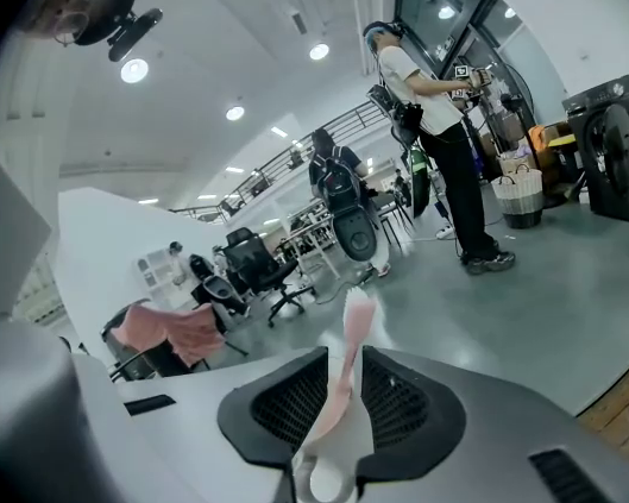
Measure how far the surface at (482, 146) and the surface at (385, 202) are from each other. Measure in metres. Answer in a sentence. A straight line from the surface at (482, 146) to the surface at (385, 202) would be 2.44 metres long.
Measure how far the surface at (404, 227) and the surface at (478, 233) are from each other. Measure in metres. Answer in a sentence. A straight line from the surface at (404, 227) to the surface at (478, 233) would be 2.10 metres long.
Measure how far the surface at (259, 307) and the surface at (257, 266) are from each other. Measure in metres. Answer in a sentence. A straight line from the surface at (259, 307) to the surface at (257, 266) would be 1.32 metres long.
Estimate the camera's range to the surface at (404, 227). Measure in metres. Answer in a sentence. The camera sees the surface at (404, 227) at a depth of 2.81 metres.
